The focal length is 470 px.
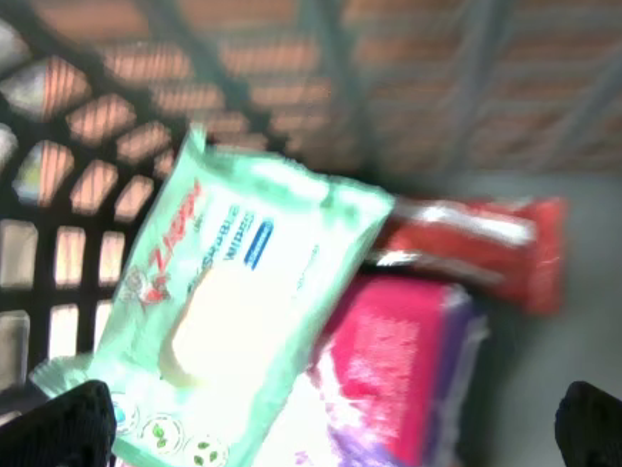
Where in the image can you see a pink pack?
(395, 372)

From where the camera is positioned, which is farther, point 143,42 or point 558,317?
point 558,317

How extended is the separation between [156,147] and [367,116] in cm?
8.7

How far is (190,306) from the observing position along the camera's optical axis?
0.15 meters

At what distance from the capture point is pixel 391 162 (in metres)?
0.20

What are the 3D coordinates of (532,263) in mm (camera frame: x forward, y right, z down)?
(204, 100, 14)

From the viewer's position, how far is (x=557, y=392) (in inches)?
8.12

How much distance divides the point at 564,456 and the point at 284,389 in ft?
0.28

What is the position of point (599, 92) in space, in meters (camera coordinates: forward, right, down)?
(0.126, 0.081, -0.040)

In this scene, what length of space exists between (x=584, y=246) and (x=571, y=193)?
1.00 inches

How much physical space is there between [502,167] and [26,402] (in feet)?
0.67

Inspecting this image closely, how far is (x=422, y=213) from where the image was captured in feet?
0.71

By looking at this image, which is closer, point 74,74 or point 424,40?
point 424,40

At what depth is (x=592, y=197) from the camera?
20.6cm

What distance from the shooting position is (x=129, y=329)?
0.503ft

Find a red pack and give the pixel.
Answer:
(488, 250)

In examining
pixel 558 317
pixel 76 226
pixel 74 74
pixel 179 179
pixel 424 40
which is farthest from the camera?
pixel 558 317

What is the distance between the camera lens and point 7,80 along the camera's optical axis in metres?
0.14

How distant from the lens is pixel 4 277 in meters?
0.16
